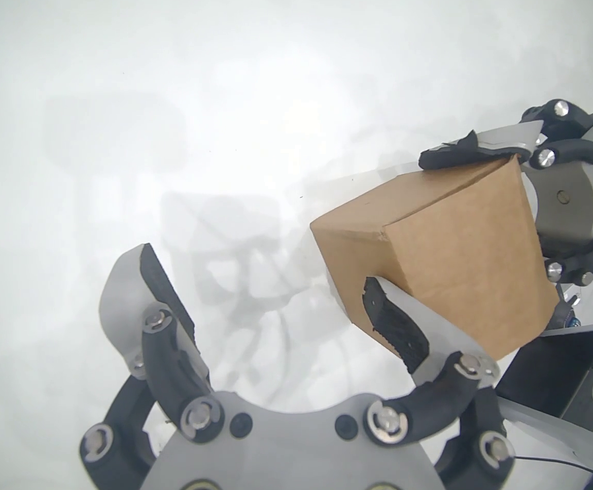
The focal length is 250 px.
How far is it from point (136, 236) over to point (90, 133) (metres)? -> approx. 0.060 m
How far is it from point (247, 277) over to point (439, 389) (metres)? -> approx. 0.119 m
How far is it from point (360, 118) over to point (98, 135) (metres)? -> approx. 0.160 m
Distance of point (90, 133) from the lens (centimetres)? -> approx. 12.7 cm
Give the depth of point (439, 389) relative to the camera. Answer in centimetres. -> approx. 6.4 cm
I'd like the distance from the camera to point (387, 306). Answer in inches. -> approx. 3.8 in
